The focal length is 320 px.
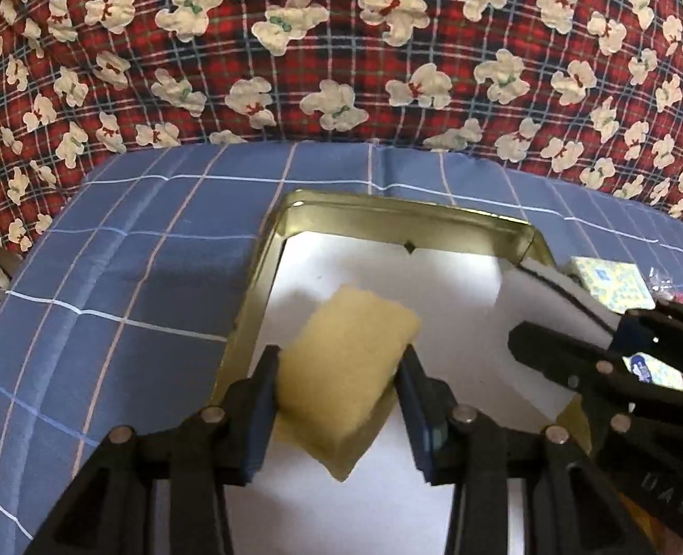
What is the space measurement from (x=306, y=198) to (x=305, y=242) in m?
0.036

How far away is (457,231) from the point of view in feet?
0.767

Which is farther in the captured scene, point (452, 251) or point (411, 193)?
point (411, 193)

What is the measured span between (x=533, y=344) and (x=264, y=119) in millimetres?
356

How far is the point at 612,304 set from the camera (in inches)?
6.40

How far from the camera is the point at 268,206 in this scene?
0.284m

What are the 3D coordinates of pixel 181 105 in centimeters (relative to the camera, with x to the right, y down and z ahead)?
(-19.7, -21.2, 31.8)

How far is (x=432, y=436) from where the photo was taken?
72mm

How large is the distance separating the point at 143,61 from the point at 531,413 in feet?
1.620

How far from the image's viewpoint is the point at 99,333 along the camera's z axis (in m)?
0.182

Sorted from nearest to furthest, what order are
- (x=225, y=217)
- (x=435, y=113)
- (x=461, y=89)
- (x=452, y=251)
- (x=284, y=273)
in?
(x=284, y=273) → (x=452, y=251) → (x=225, y=217) → (x=461, y=89) → (x=435, y=113)

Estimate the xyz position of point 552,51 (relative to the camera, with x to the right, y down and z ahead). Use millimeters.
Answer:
(245, -260, 237)

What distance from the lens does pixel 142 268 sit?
0.226 metres

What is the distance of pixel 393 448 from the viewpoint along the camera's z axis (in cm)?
15.2

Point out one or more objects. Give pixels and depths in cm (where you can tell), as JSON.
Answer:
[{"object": "open gold tin tray", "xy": [264, 282]}, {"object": "blue checked cloth", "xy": [113, 282], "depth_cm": 21.3}, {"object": "yellow sponge", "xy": [348, 360], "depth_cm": 10.6}]

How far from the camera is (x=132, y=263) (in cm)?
22.7

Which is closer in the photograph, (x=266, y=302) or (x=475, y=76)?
(x=266, y=302)

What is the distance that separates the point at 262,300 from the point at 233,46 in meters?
0.270
